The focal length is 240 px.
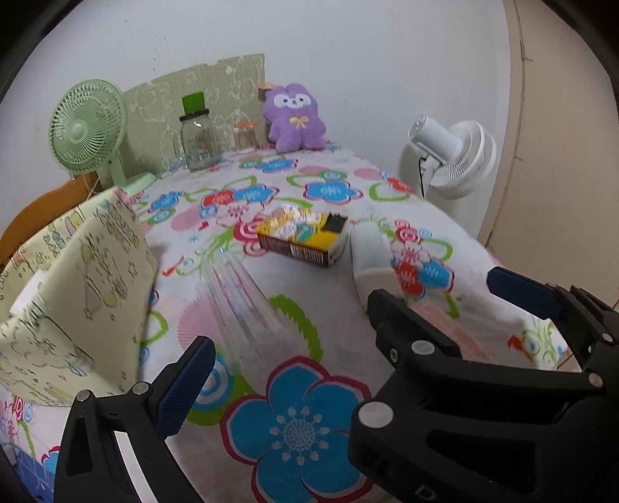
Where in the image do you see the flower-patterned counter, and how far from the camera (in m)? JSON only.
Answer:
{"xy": [302, 426], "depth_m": 0.110}

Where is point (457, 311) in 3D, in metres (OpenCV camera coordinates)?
(0.113, 0.032, 0.158)

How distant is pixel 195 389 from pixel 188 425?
0.051 metres

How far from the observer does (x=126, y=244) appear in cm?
15.2

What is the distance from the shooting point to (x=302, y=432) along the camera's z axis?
10.7 centimetres

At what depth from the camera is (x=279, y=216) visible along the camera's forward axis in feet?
0.737

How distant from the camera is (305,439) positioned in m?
0.103

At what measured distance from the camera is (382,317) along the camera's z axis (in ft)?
0.317

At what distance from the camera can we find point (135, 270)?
161 mm

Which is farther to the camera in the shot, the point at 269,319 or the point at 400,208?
the point at 400,208

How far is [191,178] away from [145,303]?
0.372 m

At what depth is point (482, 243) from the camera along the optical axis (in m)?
1.080

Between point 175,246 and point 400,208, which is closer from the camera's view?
point 175,246

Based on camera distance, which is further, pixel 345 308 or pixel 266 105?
pixel 266 105

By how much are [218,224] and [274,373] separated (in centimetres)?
20.2

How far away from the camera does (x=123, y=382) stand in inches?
4.07

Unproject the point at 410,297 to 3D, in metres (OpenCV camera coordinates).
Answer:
(0.077, 0.021, 0.174)

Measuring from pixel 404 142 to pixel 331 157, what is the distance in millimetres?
436

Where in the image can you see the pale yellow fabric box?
(89, 294)
